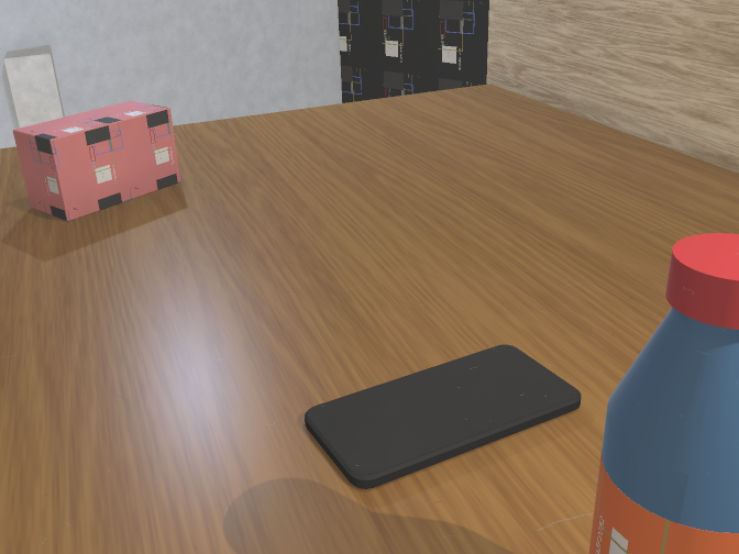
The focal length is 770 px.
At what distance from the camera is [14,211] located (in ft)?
2.426

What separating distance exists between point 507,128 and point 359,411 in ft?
1.996

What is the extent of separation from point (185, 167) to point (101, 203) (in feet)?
0.451

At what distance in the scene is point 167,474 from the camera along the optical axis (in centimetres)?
38.3

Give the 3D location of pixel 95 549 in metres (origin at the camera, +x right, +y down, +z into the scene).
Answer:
(-0.122, 0.121, 0.339)

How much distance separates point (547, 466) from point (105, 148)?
0.522m

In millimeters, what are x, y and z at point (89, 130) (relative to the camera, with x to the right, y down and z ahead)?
(-259, -136, 703)

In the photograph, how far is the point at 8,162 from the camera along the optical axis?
35.24 inches

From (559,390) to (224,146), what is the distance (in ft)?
1.977

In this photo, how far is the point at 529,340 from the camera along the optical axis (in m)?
0.493

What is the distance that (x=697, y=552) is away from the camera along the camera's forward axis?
0.212m

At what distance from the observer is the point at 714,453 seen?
0.660 feet

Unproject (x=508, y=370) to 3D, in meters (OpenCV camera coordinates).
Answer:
(0.079, 0.053, 0.447)

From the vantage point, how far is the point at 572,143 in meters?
0.873

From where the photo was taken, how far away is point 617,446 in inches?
8.70

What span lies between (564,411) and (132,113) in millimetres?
528

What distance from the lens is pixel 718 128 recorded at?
77.5 centimetres
